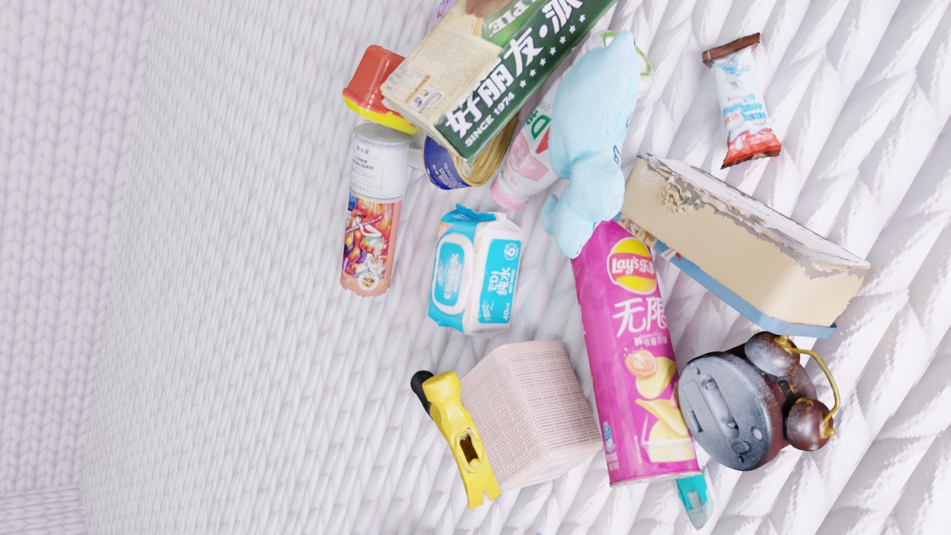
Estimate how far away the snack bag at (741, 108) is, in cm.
51.8
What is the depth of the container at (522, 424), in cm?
64.0
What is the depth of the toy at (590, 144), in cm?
53.6
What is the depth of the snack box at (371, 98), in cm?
80.3
